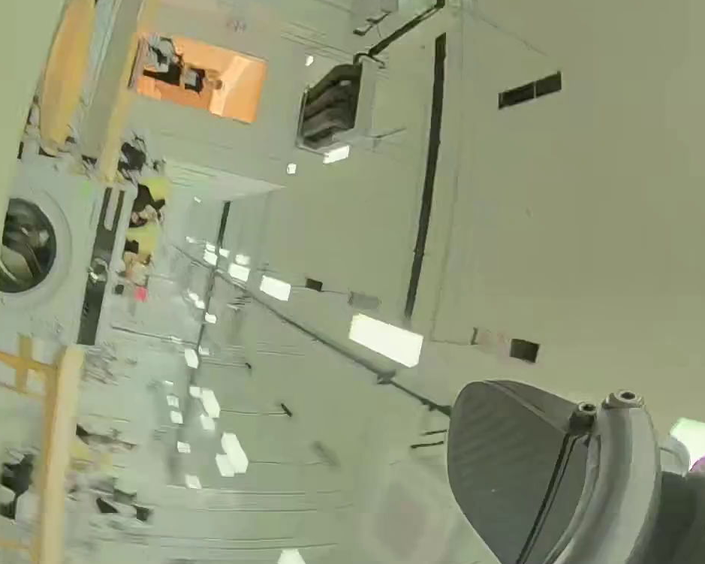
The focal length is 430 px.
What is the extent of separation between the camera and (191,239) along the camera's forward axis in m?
7.50

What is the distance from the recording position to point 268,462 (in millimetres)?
6836

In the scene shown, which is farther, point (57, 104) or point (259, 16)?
point (259, 16)

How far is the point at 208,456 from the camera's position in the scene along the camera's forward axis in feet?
21.62

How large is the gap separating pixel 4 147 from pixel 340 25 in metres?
6.43

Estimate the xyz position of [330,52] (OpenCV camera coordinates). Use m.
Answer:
(-0.186, -3.612, 6.205)

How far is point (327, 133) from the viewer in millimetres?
5888

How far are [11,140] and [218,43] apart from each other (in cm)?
609.6

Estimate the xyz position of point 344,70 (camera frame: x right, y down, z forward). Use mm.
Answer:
(8, -2895, 5488)

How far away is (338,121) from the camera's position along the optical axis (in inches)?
218.75

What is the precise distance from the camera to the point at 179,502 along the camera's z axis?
5.93m

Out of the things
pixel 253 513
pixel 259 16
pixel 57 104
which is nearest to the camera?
pixel 57 104

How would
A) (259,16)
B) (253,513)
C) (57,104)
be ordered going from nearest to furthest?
1. (57,104)
2. (259,16)
3. (253,513)

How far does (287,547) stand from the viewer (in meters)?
6.39

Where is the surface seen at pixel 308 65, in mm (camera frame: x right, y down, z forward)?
(-571, -3482, 6341)

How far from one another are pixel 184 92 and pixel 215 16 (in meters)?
1.30

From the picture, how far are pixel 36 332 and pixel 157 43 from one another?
2733 mm

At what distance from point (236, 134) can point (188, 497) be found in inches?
227.30

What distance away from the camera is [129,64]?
1.20 metres

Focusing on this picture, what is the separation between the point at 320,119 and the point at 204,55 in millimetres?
2124

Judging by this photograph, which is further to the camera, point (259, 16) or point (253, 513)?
point (253, 513)

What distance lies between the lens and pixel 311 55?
6327 mm
